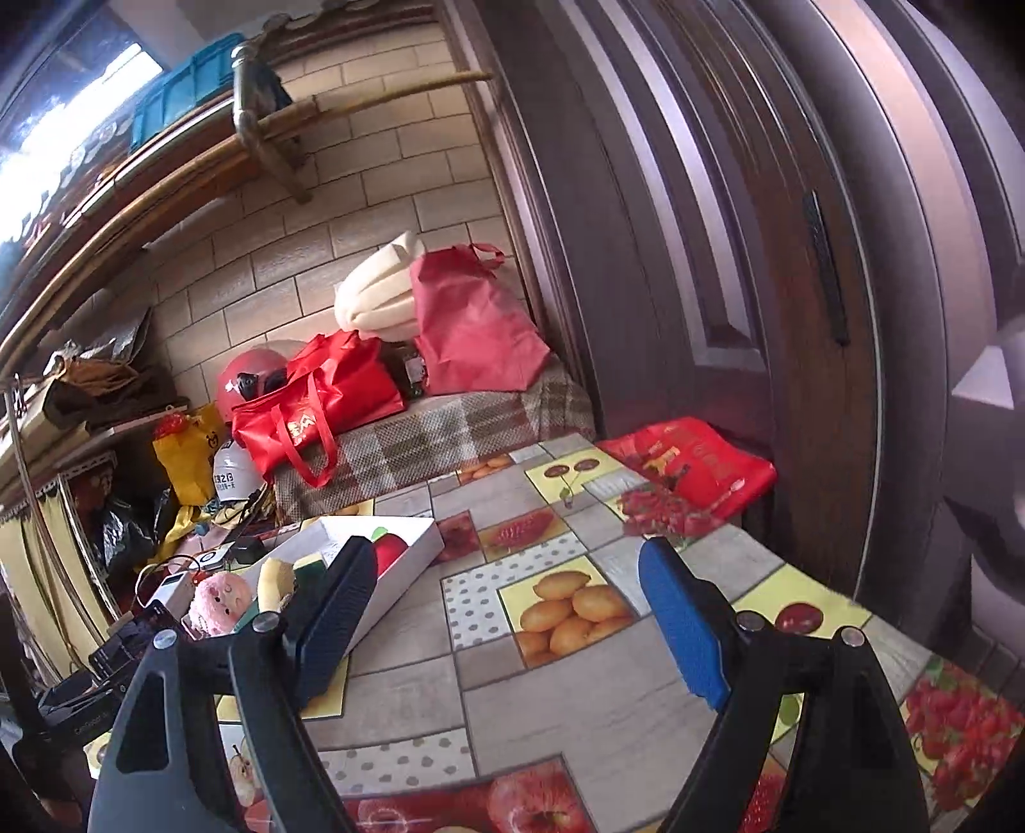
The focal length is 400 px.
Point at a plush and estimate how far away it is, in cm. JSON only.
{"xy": [222, 597], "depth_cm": 31.2}
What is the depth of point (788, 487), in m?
0.533
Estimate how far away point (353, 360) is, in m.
0.799
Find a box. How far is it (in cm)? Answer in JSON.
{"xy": [325, 536], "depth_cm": 58.5}
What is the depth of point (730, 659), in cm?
6.1
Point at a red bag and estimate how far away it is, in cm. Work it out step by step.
Location: (478, 339)
Edge pixels: (419, 323), (527, 315)
Span in pixels = sqrt((527 - 419)^2 + (323 - 315)^2) = 108 px
Real span: about 22.5 cm
Depth = focal length * real span / span in pixels = 400 * 22.5 / 108 = 83.3 cm
